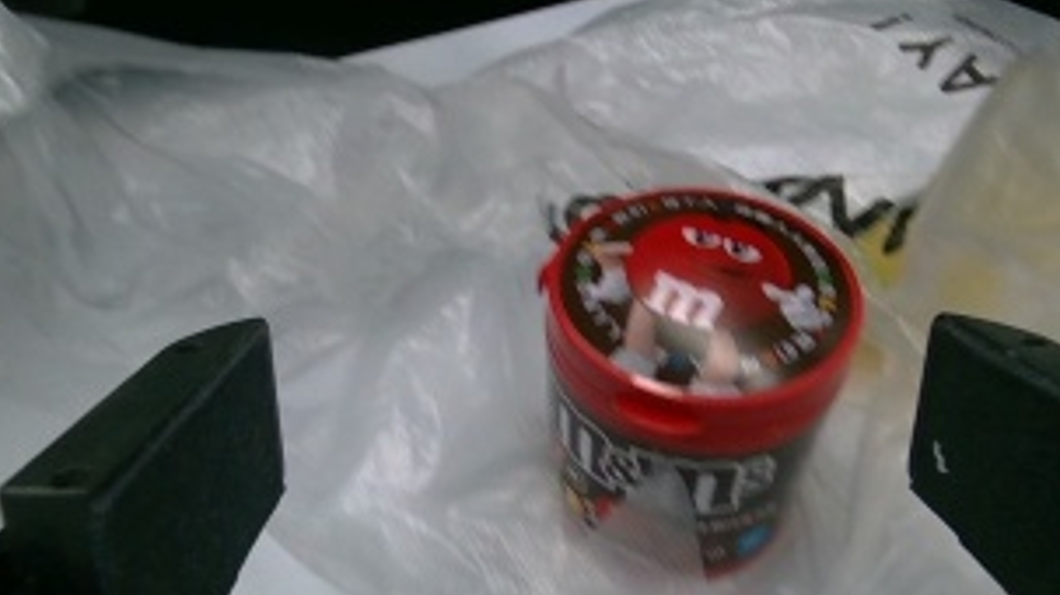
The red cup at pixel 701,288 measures 5.7cm across.
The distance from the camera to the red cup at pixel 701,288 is 15.4cm.
